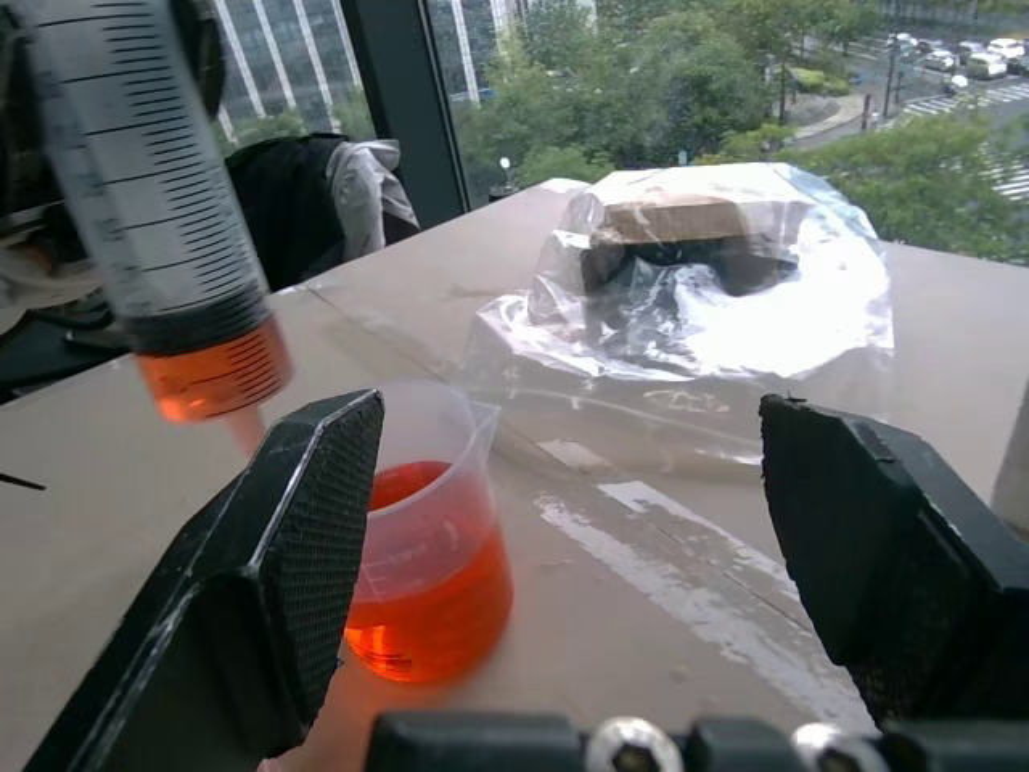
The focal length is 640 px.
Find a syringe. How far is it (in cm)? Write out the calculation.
Location: (131, 145)
Edges: (80, 237), (230, 185)
Span in the image = sqrt((230 - 80)^2 + (237 - 185)^2) = 159 px
Real span: about 4.7 cm
Depth = focal length * real span / span in the image = 640 * 4.7 / 159 = 18.9 cm
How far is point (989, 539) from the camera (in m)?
0.061
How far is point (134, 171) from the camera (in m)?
0.185
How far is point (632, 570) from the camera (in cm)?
29.7
